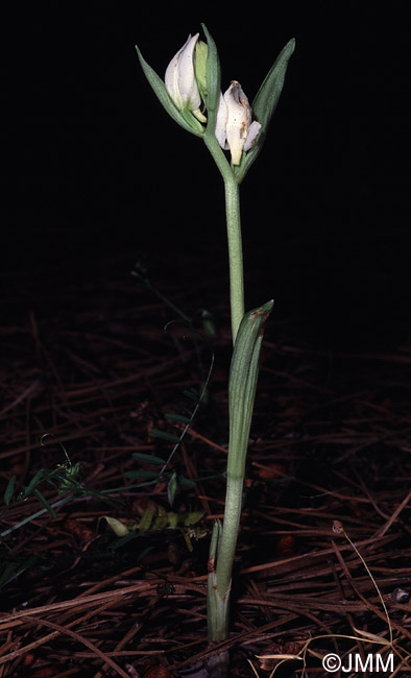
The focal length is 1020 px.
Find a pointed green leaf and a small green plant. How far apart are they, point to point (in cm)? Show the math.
Pointed green leaf: pixel (244, 386), depth ≈ 25.7 cm
Small green plant: pixel (244, 145), depth ≈ 25.4 cm
Offset in the image plane ≈ 6.0 cm
Depth offset = 25.7 - 25.4 = 0.3 cm
Straight-line distance = √(offset in the image plane² + depth offset²) = √(6.0² + 0.3²) = 6.0 cm
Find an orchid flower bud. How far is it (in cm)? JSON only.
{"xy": [185, 79], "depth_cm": 25.1}
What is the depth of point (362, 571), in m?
0.31
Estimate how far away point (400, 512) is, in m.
0.33
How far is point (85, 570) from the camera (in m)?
0.31
